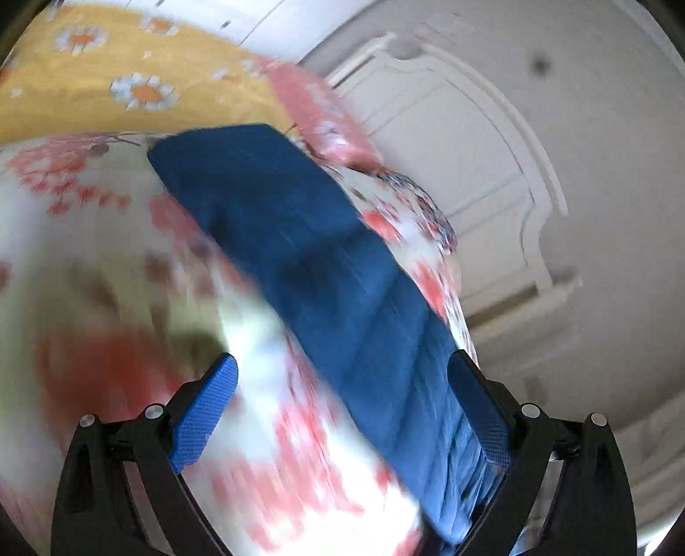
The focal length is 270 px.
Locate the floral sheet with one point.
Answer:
(78, 264)

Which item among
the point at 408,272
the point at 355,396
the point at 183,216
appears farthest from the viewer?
the point at 408,272

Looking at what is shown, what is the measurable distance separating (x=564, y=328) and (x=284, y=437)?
3.802 feet

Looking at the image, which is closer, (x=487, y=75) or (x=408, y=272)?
(x=408, y=272)

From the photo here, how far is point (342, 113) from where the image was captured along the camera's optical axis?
1.063 m

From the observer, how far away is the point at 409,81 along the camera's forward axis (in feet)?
3.318

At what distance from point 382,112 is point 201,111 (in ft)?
2.916

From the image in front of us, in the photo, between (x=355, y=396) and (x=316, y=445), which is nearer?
(x=316, y=445)

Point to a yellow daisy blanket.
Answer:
[122, 79]

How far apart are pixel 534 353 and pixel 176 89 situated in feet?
4.944

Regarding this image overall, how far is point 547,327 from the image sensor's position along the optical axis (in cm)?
84.9

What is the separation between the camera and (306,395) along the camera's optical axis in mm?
132

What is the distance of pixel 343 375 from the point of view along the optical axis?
14.9cm

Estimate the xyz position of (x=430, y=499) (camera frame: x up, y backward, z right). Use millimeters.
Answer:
(-174, -152, 69)

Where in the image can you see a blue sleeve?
[298, 238]

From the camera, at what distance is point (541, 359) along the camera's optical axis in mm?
871

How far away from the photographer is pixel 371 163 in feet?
2.917

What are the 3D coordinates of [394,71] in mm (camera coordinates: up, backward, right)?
(1022, -1042, 257)

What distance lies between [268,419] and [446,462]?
6.08 inches

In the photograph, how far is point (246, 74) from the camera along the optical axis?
0.746 metres
